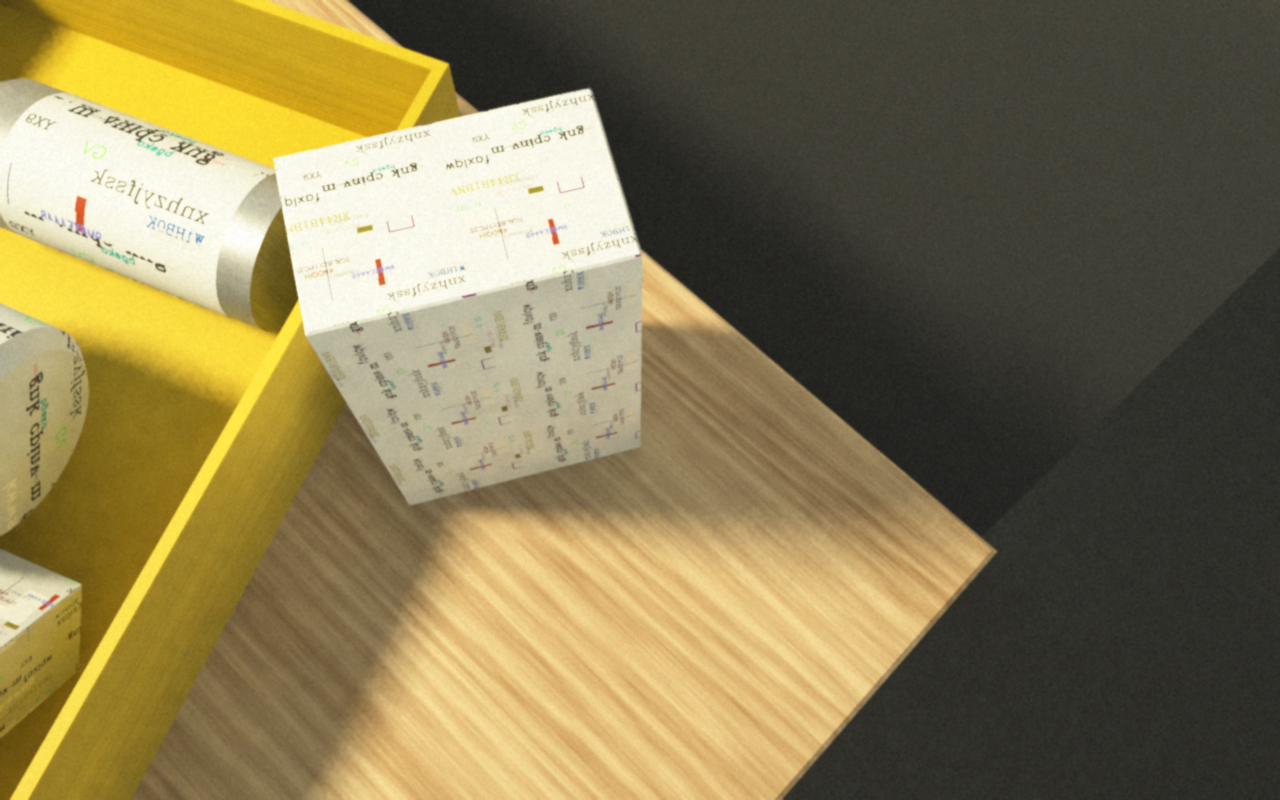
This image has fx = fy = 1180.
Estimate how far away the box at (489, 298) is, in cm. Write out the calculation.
Actual span ≈ 9.6 cm
Edges: (308, 339), (641, 265)
Apparent span = √((641 − 308)² + (339 − 265)²) = 341 px
Distance = focal length × actual span / apparent span = 1180 × 9.6 / 341 = 33.2 cm
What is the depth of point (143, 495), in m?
0.478
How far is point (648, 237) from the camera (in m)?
1.202
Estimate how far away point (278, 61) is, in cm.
51.2
